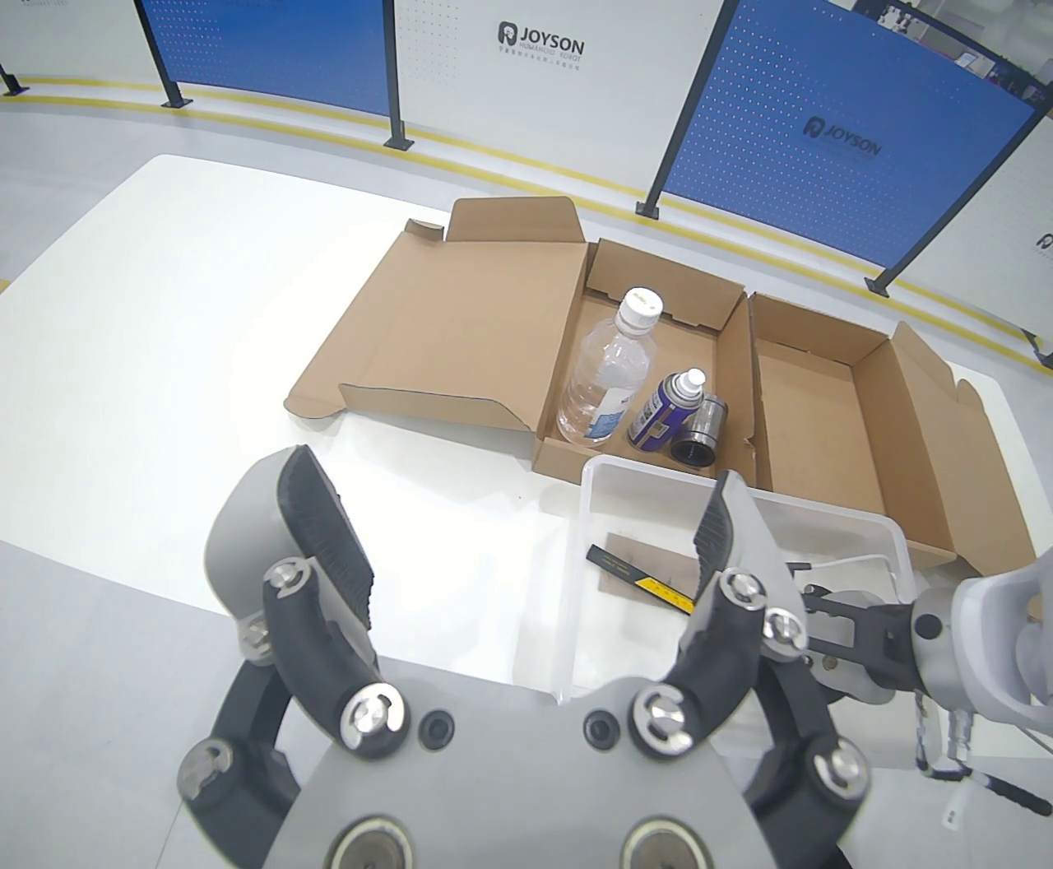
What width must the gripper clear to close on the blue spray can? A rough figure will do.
Best guess: 0.04 m.

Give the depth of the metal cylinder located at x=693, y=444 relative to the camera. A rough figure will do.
Close to 0.41 m.

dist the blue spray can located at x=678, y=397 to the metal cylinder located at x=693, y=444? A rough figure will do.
Looks like 0.07 m.

